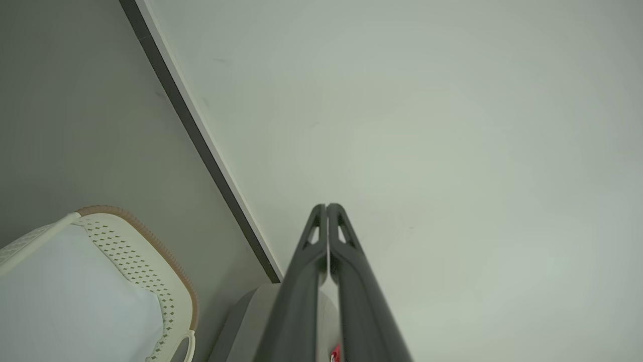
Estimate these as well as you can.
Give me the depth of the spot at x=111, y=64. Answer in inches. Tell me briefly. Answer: The spot at x=111, y=64 is at a depth of 19.9 in.
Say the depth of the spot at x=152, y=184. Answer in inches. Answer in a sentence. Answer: The camera is separated from the spot at x=152, y=184 by 22.5 in.
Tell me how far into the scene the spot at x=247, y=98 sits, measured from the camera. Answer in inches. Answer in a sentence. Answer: The spot at x=247, y=98 lies at roughly 25.1 in from the camera.
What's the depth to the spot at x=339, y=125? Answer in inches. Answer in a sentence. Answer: The spot at x=339, y=125 has a depth from the camera of 25.5 in.
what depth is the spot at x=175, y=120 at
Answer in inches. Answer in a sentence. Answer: By my estimate, the spot at x=175, y=120 is 26.0 in from the camera.
